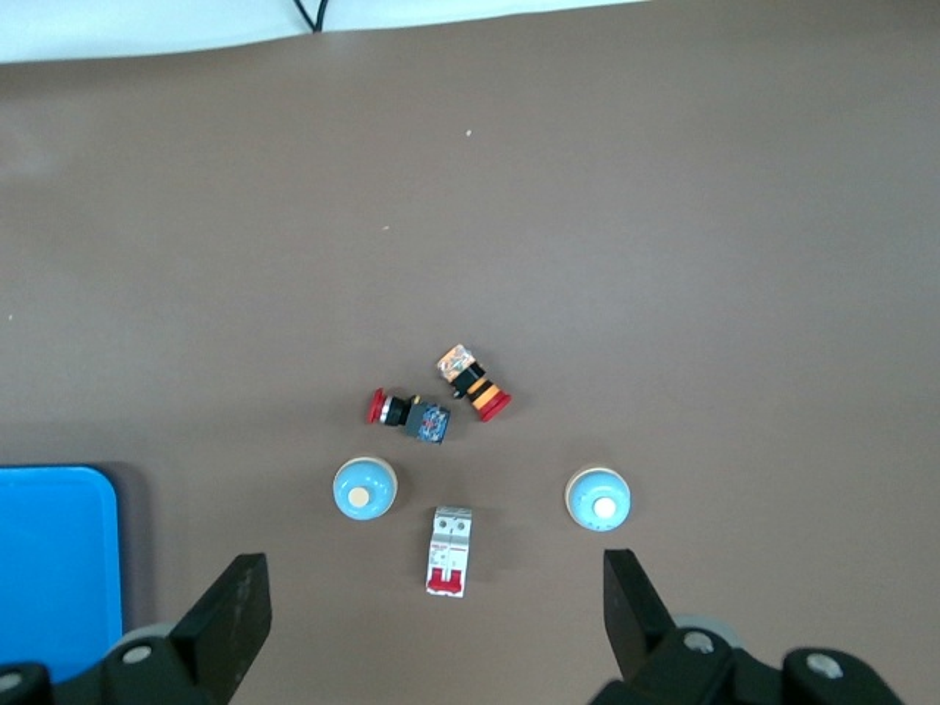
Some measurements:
How far forward until the jaws are level with the orange-and-black switch? -> 39.3 cm
From the tips of the fingers, how far forward along the approach axis is the red-capped push button? -> 39.4 cm
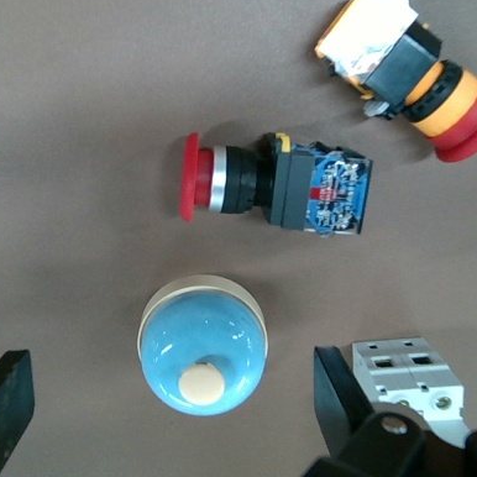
How far forward until the jaws are level with the bell? -> 4.1 cm
